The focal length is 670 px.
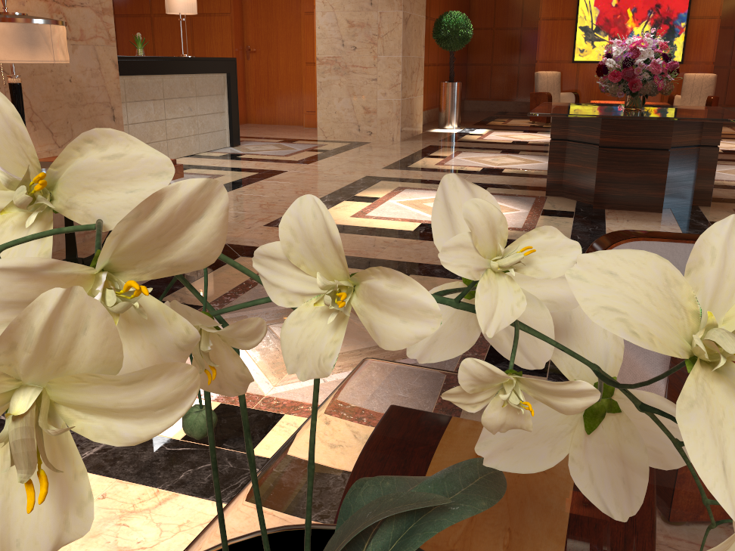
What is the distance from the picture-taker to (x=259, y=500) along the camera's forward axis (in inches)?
19.7

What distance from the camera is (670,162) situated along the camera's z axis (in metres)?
5.22

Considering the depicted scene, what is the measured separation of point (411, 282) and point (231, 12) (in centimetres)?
1215

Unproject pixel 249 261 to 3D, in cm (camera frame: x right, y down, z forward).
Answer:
(-68, -8, 388)

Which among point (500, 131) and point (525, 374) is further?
point (500, 131)

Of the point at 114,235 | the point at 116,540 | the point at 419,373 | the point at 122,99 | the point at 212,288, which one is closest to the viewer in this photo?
the point at 114,235

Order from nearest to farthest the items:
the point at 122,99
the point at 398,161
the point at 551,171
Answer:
the point at 551,171 < the point at 122,99 < the point at 398,161

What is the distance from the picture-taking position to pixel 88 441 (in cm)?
206

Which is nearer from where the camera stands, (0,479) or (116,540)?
(0,479)

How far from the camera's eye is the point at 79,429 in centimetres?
27

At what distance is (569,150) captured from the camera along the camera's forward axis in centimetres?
563

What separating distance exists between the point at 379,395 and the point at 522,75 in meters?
15.3

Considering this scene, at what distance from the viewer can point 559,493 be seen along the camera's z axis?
1.02 meters

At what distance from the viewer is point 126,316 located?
0.30 metres

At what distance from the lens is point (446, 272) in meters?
3.70

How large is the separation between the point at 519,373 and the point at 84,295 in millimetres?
213

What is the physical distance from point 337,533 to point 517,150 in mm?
8711

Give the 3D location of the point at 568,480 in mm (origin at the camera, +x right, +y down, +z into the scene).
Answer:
(314, 320, 1056)

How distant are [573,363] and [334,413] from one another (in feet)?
2.56

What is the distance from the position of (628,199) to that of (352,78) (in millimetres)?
5436

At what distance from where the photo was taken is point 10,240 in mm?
374

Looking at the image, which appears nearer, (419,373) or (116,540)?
(419,373)

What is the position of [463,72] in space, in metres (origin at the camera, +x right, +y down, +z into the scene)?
(2.21, -4.68, 15.32)
